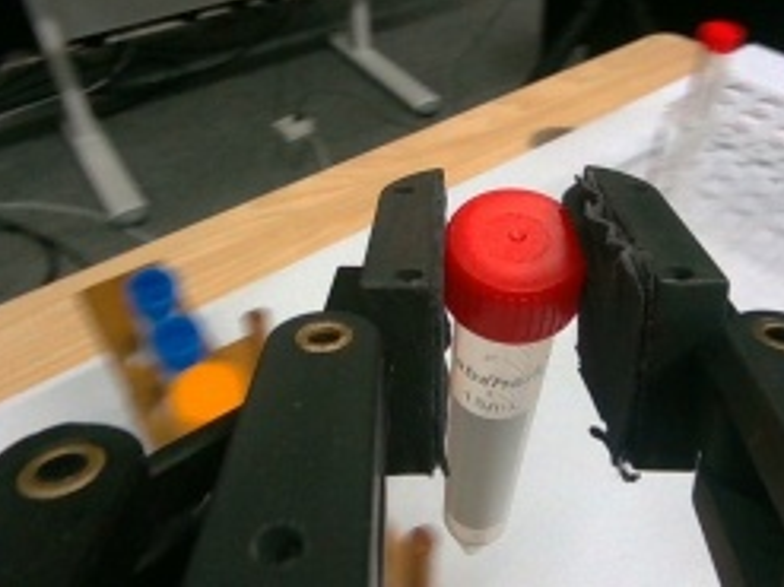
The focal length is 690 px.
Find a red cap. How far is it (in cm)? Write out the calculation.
Pixel: (515, 255)
Edge pixels: (514, 191), (514, 341)
Apparent size = 341 - 191 = 150 px
Real size ≈ 1.9 cm
Depth = focal length × real size / apparent size = 690 × 1.9 / 150 = 8.7 cm
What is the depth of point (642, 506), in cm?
30.4
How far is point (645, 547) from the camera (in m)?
0.290
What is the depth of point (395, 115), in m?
1.721
